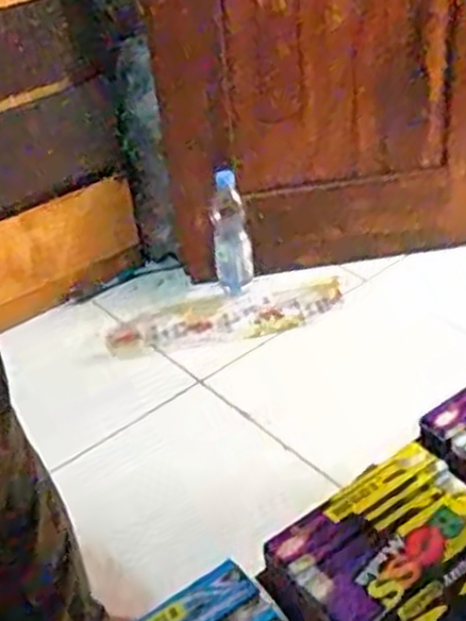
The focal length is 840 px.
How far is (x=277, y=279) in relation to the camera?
153.3cm

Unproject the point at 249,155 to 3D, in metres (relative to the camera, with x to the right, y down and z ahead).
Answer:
(0.030, -0.265, 1.467)

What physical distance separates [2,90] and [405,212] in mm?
739

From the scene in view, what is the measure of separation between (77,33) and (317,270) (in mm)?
574

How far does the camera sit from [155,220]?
60.82 inches

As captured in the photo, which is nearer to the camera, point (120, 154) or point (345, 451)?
point (345, 451)

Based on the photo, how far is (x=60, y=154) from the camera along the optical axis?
1.396 m

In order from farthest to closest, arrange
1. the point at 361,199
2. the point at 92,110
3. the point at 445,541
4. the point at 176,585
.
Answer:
the point at 361,199 → the point at 92,110 → the point at 176,585 → the point at 445,541

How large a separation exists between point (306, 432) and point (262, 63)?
0.595 meters

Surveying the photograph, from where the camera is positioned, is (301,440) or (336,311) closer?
(301,440)

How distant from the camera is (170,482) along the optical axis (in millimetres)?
1287

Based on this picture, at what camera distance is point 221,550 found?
1.233 metres

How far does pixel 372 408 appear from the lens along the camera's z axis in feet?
4.438

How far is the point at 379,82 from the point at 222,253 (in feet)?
1.282

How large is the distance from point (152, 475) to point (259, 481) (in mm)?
166

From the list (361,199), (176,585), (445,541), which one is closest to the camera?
(445,541)

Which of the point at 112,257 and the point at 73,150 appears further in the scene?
the point at 112,257

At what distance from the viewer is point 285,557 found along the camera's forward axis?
1.689ft

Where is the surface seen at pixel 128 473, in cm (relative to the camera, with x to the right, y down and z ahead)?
(-16.1, 25.4, 129.1)

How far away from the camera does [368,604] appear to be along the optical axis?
0.490 metres

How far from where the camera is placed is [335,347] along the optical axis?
1.434 m

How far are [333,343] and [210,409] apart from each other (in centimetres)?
25.1

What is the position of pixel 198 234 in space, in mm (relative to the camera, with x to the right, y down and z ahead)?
(-61, -134, 1514)
